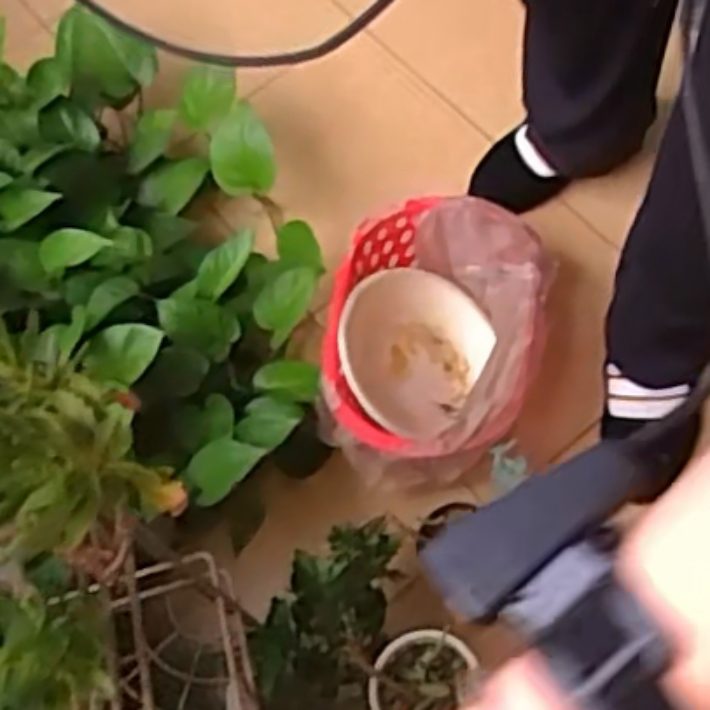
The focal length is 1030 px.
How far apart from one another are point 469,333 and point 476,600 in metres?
0.750

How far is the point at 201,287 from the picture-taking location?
0.985 meters

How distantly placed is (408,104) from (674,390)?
48.0cm

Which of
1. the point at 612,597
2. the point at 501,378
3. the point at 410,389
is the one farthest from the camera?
the point at 410,389

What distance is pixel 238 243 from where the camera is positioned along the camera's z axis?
3.220ft

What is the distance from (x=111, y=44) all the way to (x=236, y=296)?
0.346 meters

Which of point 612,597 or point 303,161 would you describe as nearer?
point 612,597

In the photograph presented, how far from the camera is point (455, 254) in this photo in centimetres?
103.9

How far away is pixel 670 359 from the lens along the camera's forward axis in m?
0.922

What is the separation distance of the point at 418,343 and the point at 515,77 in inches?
13.80

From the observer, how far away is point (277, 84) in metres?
1.223

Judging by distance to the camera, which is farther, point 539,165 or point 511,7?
point 511,7

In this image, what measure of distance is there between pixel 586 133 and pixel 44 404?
2.210 ft

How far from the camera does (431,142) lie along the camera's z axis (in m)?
1.185

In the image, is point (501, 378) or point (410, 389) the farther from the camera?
point (410, 389)

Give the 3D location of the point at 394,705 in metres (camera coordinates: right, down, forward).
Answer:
(0.032, 0.276, 0.818)

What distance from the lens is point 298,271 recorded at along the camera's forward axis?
38.71 inches

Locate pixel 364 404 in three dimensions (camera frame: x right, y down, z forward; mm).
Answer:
(9, 46, 948)

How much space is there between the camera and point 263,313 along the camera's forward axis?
1008 mm

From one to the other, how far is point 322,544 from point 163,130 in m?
0.499

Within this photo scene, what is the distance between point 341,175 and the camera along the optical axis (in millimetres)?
1205

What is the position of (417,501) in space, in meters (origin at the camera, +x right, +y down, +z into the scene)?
(0.060, 0.141, 0.996)

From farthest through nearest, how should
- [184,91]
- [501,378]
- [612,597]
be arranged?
[184,91] > [501,378] > [612,597]
